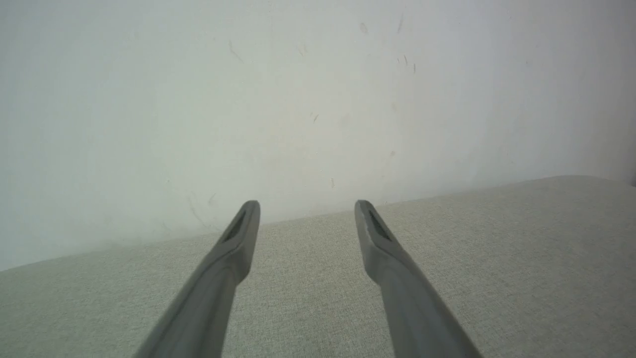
further back: the spot at pixel (114, 173) or the spot at pixel (382, 150): spot at pixel (382, 150)
farthest of the spot at pixel (559, 25) and the spot at pixel (66, 307): spot at pixel (559, 25)
depth separation the spot at pixel (375, 343) to the spot at pixel (418, 230) (m): 0.126
estimated depth of the spot at pixel (345, 30) (m): 0.378
3D distance between the spot at pixel (418, 230) and the spot at pixel (375, 343) (m): 0.159
